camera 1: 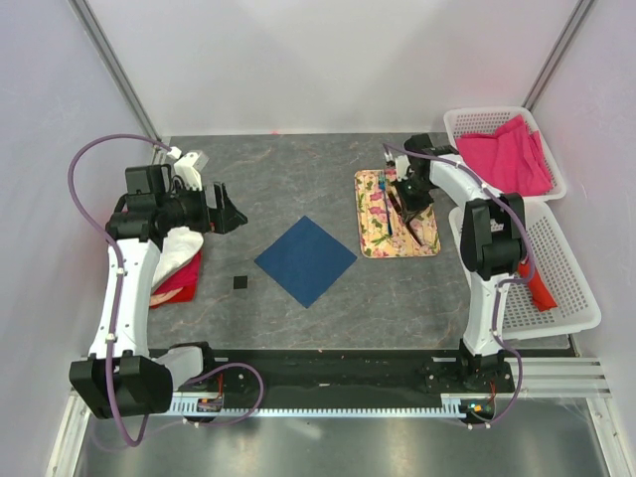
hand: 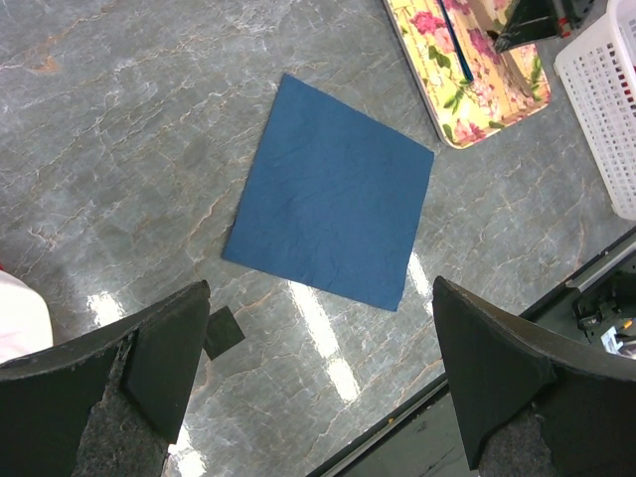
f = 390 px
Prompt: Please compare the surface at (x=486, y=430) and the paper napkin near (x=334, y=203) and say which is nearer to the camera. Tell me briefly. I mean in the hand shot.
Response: Closer: the surface at (x=486, y=430)

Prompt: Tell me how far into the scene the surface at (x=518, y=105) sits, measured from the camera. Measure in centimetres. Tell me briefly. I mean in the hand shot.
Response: The depth is 53.3 centimeters.

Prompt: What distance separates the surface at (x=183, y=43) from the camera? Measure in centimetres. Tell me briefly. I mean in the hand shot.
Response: I'd say 35.9 centimeters.

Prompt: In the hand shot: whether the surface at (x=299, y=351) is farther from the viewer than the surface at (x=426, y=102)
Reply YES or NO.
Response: NO

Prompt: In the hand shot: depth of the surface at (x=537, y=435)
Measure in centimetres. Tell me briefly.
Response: Close to 7.7 centimeters.

